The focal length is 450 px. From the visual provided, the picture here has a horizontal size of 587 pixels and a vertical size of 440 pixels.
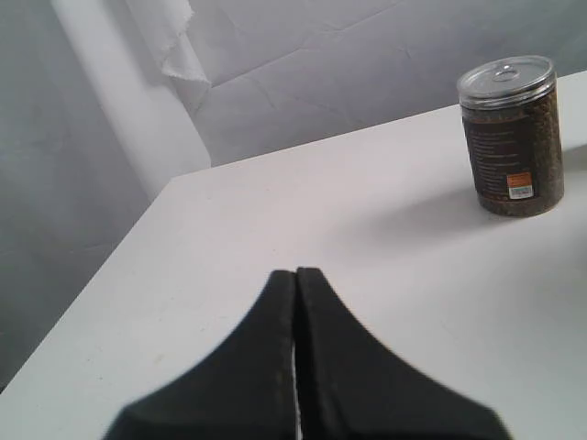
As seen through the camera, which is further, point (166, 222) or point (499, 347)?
point (166, 222)

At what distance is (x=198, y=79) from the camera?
769 mm

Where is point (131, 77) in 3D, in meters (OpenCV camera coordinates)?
(-0.260, -0.198, 0.737)

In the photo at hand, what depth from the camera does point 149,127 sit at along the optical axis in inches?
30.77

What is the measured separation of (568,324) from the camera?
29.6cm

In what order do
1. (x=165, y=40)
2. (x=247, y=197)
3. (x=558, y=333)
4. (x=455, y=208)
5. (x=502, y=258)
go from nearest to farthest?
(x=558, y=333), (x=502, y=258), (x=455, y=208), (x=247, y=197), (x=165, y=40)

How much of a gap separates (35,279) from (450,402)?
3.689 ft

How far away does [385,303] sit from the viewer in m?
0.366

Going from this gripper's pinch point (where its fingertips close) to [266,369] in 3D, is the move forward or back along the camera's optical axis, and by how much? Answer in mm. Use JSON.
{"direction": "back", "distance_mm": 50}

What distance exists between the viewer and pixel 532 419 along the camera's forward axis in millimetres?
258

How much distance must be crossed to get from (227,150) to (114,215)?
0.268 meters

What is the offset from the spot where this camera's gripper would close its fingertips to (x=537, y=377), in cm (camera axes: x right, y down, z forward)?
(14.8, 7.6, 15.8)

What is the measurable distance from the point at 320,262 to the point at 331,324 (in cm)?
36.0

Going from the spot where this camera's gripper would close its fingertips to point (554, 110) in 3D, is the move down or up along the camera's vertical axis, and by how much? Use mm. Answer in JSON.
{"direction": "up", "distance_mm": 100}

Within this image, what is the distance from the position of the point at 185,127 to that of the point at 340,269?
0.510m

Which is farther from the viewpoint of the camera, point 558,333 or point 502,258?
point 502,258

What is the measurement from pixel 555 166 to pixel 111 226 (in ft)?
2.648

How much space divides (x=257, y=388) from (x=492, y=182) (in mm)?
367

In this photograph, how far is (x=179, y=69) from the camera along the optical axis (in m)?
0.747

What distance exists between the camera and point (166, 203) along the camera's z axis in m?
0.685

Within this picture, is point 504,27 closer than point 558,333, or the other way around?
point 558,333

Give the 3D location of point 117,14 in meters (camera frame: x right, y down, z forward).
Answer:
(-0.266, -0.283, 0.696)

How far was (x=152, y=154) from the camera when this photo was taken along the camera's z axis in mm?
798

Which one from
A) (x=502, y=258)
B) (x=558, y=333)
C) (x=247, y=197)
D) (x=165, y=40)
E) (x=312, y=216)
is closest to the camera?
(x=558, y=333)

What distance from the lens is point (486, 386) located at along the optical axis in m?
0.284

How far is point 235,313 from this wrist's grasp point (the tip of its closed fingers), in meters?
0.317

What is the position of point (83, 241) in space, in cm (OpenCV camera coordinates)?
(-43.5, 8.8, 95.2)
